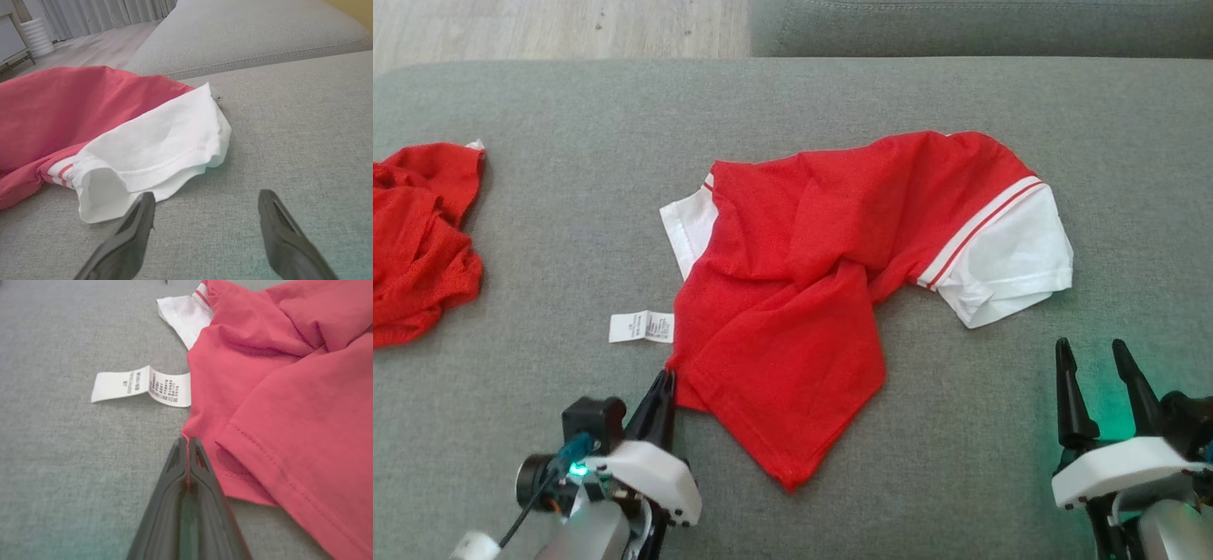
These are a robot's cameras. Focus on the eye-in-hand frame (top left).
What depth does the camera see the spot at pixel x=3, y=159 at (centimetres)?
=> 21.0 centimetres
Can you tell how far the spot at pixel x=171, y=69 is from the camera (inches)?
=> 21.7 inches
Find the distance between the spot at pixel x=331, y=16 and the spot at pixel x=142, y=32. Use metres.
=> 2.653 metres
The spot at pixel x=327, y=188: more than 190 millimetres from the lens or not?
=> no
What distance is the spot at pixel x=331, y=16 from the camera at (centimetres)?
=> 56.3 centimetres
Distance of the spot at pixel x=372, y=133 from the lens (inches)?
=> 6.9 inches
